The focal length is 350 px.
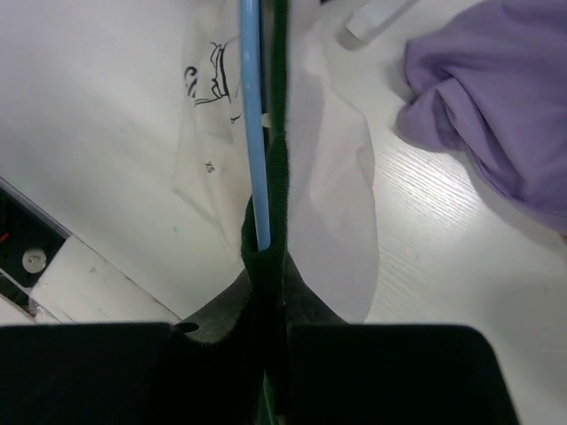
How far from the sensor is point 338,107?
339 millimetres

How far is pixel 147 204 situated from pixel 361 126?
248 mm

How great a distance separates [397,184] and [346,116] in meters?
0.09

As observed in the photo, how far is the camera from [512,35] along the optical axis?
309mm

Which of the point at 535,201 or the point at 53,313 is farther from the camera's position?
the point at 53,313

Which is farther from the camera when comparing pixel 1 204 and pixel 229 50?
pixel 1 204

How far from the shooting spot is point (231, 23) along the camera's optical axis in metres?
0.34

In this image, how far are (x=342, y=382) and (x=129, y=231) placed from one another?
406mm

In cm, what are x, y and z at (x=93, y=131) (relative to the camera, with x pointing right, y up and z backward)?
(-22.7, 9.9, -41.1)

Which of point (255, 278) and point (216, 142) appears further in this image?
point (216, 142)

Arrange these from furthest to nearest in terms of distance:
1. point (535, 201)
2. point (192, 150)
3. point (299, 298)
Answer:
point (192, 150) > point (535, 201) > point (299, 298)

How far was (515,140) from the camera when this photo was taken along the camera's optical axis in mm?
313

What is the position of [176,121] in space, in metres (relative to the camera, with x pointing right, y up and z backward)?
(-0.124, 0.107, -0.399)

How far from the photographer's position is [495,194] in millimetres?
349

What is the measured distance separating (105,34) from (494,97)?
0.44 meters

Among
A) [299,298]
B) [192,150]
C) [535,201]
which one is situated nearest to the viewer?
[299,298]

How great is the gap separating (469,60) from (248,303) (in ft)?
1.11

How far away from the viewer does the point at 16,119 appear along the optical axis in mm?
425

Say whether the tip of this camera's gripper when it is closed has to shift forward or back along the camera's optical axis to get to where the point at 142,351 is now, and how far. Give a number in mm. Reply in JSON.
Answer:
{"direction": "back", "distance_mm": 117}

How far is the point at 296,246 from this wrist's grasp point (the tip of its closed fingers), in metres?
0.19

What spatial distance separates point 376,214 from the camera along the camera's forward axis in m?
0.36

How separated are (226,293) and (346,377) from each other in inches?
2.81

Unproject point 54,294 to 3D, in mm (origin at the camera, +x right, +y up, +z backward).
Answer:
(-265, -91, -398)

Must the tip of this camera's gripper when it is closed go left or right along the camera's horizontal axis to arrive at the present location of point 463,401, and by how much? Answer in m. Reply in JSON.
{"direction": "right", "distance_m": 0.020}

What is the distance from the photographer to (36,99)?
0.42 metres

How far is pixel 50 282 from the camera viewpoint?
40.0 cm

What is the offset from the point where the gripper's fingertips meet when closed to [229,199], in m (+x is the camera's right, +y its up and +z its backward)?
(-0.053, 0.035, -0.217)
